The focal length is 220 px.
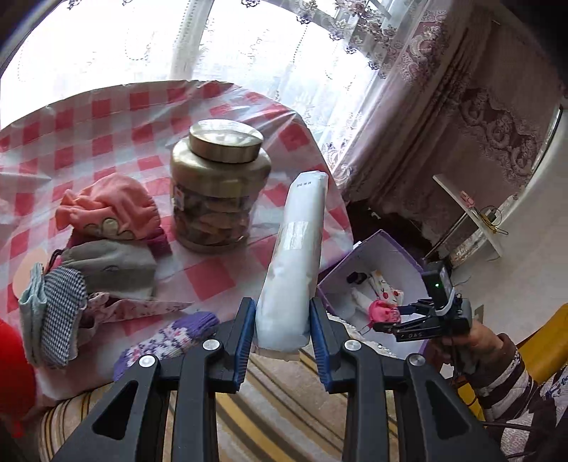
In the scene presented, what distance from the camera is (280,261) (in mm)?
122

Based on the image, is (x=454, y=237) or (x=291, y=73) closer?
(x=291, y=73)

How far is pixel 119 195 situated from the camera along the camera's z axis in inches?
8.54

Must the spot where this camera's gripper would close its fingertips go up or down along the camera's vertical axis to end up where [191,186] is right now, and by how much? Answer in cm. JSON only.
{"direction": "up", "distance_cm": 10.2}

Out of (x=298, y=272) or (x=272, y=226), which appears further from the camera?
(x=272, y=226)

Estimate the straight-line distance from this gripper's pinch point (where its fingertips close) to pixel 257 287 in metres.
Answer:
0.19

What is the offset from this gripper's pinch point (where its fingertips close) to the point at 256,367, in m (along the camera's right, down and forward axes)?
(-0.021, 0.079, 0.050)

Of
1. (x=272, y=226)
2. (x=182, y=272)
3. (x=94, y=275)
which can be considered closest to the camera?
(x=94, y=275)

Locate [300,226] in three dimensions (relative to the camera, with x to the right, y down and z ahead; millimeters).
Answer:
(12, -11, 133)

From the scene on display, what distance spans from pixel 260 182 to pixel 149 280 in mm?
190

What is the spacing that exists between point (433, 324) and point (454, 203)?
5.721 ft

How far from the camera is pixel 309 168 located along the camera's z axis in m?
0.47

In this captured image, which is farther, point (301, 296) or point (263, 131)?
point (263, 131)

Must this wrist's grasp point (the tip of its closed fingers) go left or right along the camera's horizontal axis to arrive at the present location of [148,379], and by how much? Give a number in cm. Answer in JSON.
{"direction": "left", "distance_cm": 4.4}

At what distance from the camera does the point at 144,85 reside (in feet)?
1.28

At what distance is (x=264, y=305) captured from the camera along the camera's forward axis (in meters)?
0.11

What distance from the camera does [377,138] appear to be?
3.289 ft

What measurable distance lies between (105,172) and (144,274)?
12.21 inches

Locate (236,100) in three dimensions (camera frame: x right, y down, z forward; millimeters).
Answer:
(-122, -409, 512)

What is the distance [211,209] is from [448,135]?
1810 millimetres

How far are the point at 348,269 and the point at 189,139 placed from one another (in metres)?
0.47

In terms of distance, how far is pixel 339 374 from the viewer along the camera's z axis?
0.220ft

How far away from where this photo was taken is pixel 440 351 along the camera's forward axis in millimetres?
261

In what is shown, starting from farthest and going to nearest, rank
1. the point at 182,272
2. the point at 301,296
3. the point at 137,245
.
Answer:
the point at 182,272
the point at 137,245
the point at 301,296

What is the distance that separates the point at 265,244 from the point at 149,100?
512mm

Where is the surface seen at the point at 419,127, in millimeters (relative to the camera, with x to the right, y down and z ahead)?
(1040, -877, 1216)

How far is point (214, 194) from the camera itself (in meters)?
0.24
